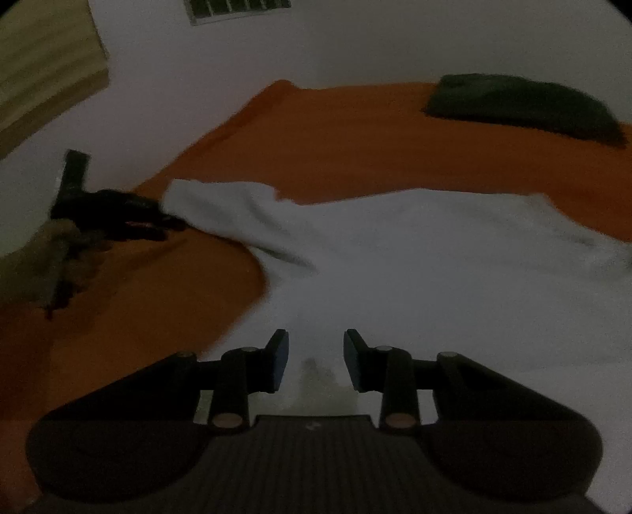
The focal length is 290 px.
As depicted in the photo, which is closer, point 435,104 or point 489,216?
point 489,216

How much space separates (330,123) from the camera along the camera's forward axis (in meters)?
0.596

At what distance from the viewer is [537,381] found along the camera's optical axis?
0.479 ft

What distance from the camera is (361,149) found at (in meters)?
0.457

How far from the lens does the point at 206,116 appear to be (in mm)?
880

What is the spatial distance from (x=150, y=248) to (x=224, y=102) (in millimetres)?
766

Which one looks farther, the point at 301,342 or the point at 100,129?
the point at 100,129

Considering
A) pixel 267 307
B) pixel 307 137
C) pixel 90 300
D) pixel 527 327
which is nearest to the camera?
pixel 527 327

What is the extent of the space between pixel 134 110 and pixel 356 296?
35.41 inches

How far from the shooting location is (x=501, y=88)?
50.1cm

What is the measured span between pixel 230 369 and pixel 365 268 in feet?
0.619

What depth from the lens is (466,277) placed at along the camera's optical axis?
0.727 feet

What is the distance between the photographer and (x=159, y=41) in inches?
25.31

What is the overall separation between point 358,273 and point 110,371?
0.286m

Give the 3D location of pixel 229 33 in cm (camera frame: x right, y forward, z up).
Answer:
(-32.8, 81.3, 89.5)

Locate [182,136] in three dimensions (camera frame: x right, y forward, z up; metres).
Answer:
(-0.447, 0.838, 0.444)

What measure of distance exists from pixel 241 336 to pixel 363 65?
49.04 inches

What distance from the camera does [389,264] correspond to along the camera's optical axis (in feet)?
0.829

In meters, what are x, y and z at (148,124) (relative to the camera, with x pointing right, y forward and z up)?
(-0.527, 0.737, 0.456)

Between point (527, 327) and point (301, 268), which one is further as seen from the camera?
point (301, 268)

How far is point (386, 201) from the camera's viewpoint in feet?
1.030

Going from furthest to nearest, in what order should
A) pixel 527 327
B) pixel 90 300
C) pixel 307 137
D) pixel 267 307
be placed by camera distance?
pixel 307 137, pixel 90 300, pixel 267 307, pixel 527 327

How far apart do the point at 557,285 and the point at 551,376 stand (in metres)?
0.085
